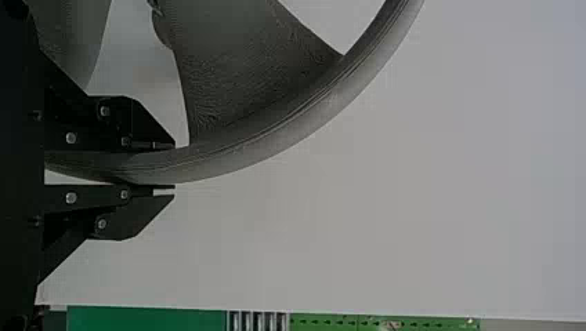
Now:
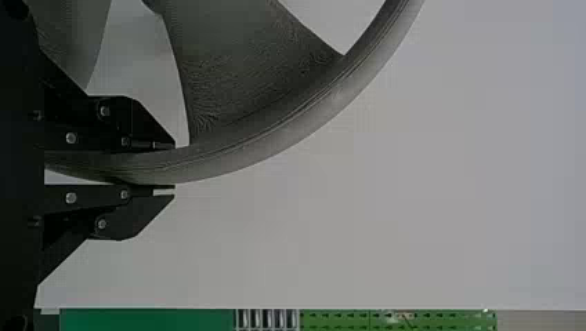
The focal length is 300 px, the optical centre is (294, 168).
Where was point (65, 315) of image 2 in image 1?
[72, 312]
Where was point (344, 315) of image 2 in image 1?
[333, 322]
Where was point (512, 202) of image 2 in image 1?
[479, 220]
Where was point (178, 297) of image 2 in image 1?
[176, 297]
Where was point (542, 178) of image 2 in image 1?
[506, 200]
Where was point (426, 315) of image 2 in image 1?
[413, 324]
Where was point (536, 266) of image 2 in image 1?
[500, 279]
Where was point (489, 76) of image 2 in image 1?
[461, 108]
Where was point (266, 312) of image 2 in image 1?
[256, 315]
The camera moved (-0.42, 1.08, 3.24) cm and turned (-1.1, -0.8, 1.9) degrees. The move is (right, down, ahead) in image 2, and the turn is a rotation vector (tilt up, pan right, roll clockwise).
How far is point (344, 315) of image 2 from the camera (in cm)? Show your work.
Same point in image 1: (333, 322)
Lens distortion: small
With the camera's turn undone = (333, 322) rotated by (1.1, 0.8, -1.9) degrees = (342, 314)
Disparity in x = 342 - 344 = -2 px, too small to triangulate
Depth ~ 117.0 cm
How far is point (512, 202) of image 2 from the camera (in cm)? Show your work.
Same point in image 1: (479, 220)
Lens distortion: small
With the camera's turn undone = (479, 220) rotated by (1.1, 0.8, -1.9) degrees = (486, 208)
Disparity in x = 486 - 512 = -26 px
Pixels from centre = 486 - 294 = 192 px
Depth = (focal length * move right - pixels from centre * move ahead) / disparity = (300 * (-0.42) - 192 * 3.24) / (-26) = (-126 - 622.08) / (-26) = -748.08 / (-26) = 28.8 cm
